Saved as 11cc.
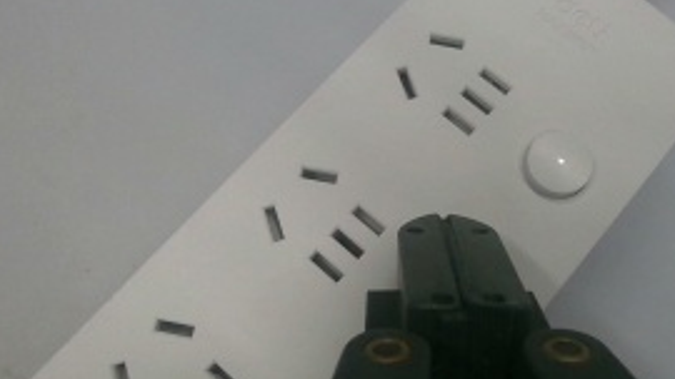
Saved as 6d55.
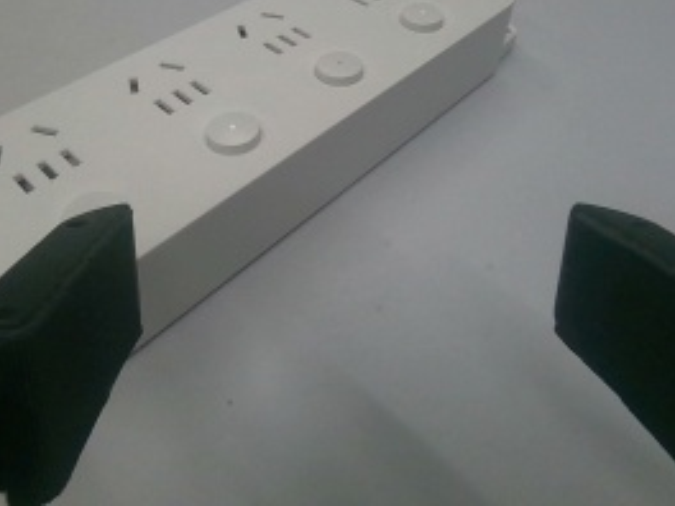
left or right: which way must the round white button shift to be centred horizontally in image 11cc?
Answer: left
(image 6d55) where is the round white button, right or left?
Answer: left
